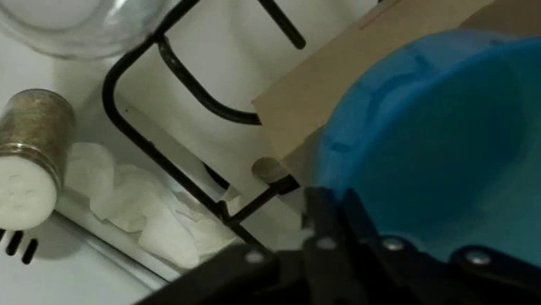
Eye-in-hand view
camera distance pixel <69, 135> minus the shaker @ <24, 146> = 5.1 centimetres
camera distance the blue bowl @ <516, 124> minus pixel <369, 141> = 5.4 centimetres
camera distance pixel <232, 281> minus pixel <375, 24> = -14.7 centimetres
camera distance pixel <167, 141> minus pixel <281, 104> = 7.4 centimetres
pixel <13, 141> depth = 23.7 centimetres
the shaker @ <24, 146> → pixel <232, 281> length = 16.9 centimetres
